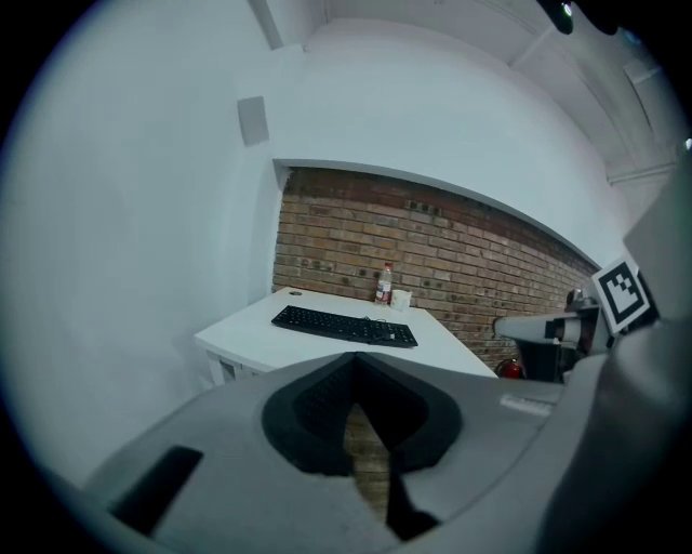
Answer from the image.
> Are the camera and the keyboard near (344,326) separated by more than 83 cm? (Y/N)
N
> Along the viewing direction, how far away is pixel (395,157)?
The depth is 64.5 cm.
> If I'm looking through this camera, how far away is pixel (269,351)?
The depth is 34.2 cm.
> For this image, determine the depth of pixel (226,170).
54.6 cm from the camera.
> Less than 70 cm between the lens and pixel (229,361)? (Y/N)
Y
